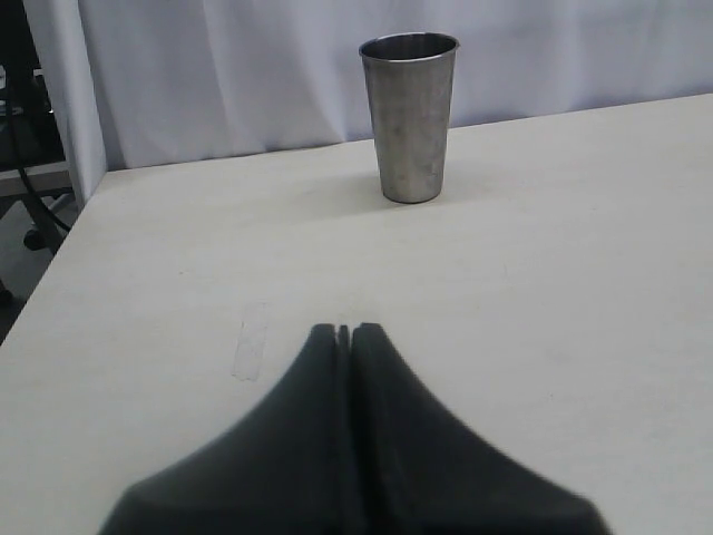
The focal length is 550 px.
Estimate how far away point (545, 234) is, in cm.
47.7
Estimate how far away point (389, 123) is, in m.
0.505
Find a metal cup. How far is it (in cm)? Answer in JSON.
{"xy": [407, 66], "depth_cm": 46.7}
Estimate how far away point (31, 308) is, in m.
0.467
